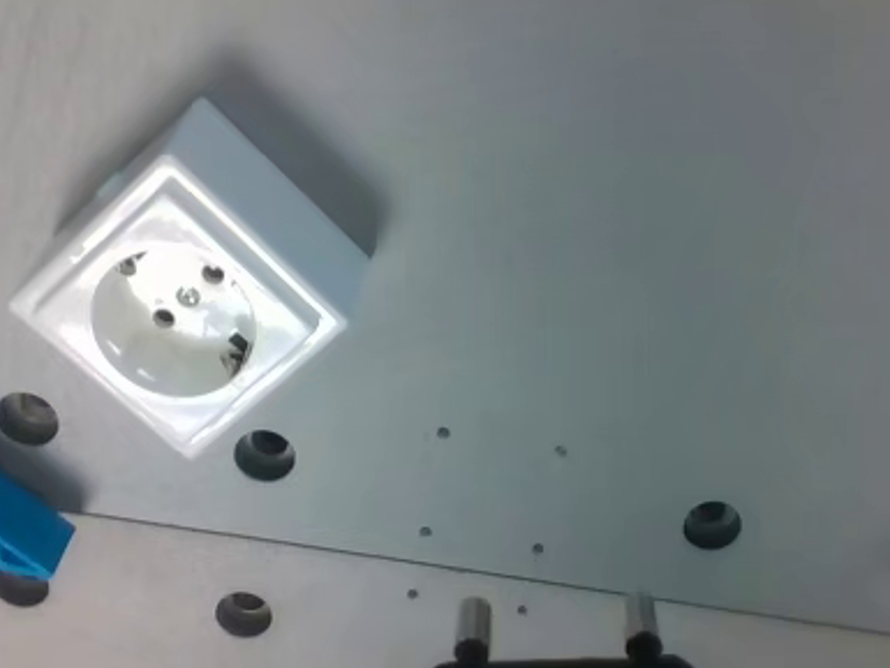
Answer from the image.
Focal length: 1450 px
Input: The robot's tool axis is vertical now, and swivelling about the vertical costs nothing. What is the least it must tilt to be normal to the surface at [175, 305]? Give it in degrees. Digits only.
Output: 4
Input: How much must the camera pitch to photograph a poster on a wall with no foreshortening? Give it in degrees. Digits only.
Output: 66
